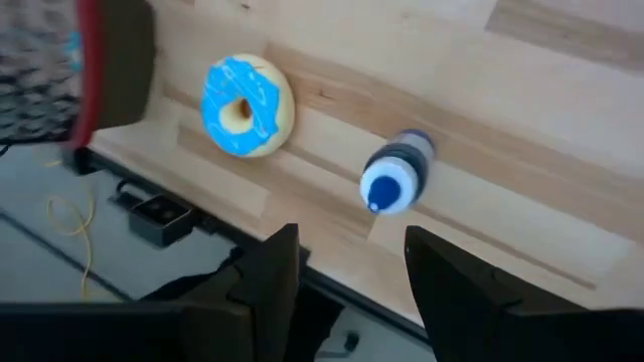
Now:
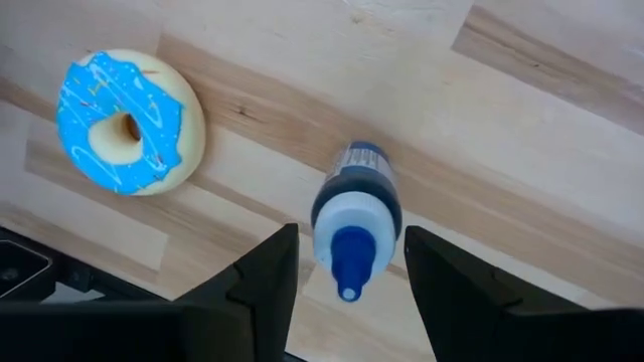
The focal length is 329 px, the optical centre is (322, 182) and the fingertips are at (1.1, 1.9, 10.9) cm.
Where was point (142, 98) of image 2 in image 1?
[253, 86]
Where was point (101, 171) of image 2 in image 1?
[225, 139]
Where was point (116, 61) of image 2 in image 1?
[238, 62]
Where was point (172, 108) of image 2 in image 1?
[272, 91]
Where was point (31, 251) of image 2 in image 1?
[176, 202]
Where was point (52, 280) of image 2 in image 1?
[191, 223]
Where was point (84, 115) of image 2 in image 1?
[216, 100]
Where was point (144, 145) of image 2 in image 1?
[253, 119]
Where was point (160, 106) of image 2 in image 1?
[265, 90]
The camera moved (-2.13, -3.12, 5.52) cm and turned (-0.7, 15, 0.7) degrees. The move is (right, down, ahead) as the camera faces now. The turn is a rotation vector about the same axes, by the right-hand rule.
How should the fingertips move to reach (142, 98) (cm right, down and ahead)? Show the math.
In image 1: (253, 86)
Lens distortion: small
Corrected for the turn = (253, 86) rotated by (0.7, -15, -0.7) degrees = (154, 73)
Shift in y = 73 - 98 = -25 px
Pixels from centre = 73 - 182 = -109 px
Depth = (focal length × move down - pixels from centre × move ahead) / shift = (329 × (-3.12) - (-109) × 5.52) / (-25) = (-1026.48 - (-601.68)) / (-25) = -424.8 / (-25) = 17.0 cm
Right of the camera = (x - centre x) × depth / focal length = (142 - 322) × 17.0 / 329 = -9.3 cm
Down from the camera = (y - centre y) × depth / focal length = (98 - 182) × 17.0 / 329 = -4.3 cm
From the fingertips = (right, down, depth) - fingertips = (-9.3, -4.3, 17.0) - (1.1, 1.9, 10.9) = (-10.4, -6.2, 6.1) cm
Between the fingers? no
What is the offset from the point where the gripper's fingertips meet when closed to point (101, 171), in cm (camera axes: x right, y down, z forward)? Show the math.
In image 1: (225, 139)
Lens distortion: small
Corrected for the turn = (225, 139) rotated by (0.7, -15, -0.7) degrees = (120, 131)
Shift in y = 131 - 171 = -40 px
Pixels from centre = 131 - 182 = -51 px
Depth = (focal length × move down - pixels from centre × move ahead) / shift = (329 × (-3.12) - (-51) × 5.52) / (-40) = (-1026.48 - (-281.52)) / (-40) = -744.96 / (-40) = 18.6 cm
Right of the camera = (x - centre x) × depth / focal length = (101 - 322) × 18.6 / 329 = -12.5 cm
Down from the camera = (y - centre y) × depth / focal length = (171 - 182) × 18.6 / 329 = -0.6 cm
From the fingertips = (right, down, depth) - fingertips = (-12.5, -0.6, 18.6) - (1.1, 1.9, 10.9) = (-13.6, -2.5, 7.7) cm
Between the fingers? no
